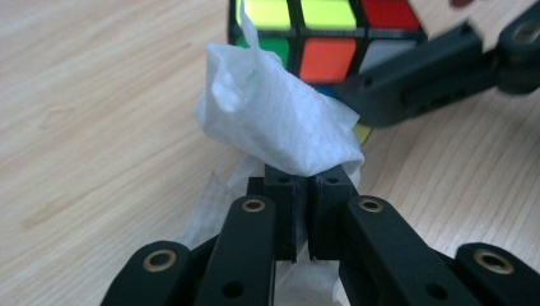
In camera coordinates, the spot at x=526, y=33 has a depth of 0.065 meters.
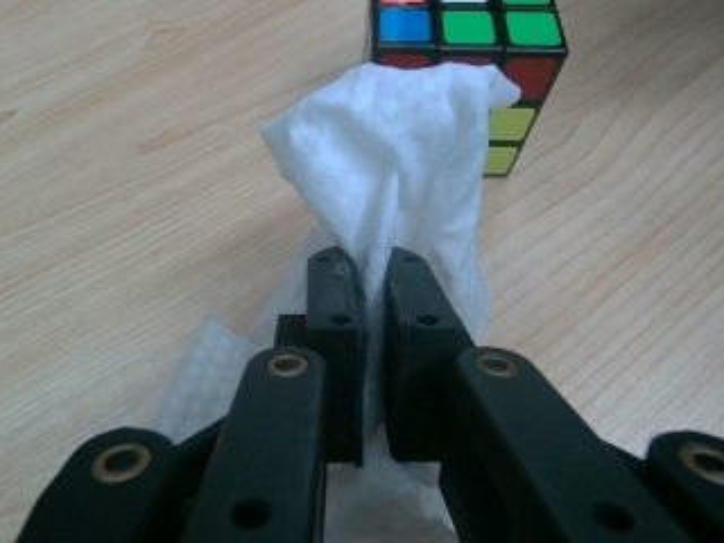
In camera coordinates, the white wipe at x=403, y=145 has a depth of 0.087 meters.
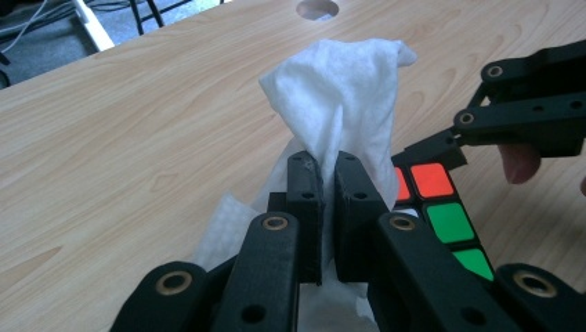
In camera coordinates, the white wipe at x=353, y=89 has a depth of 0.098 meters.
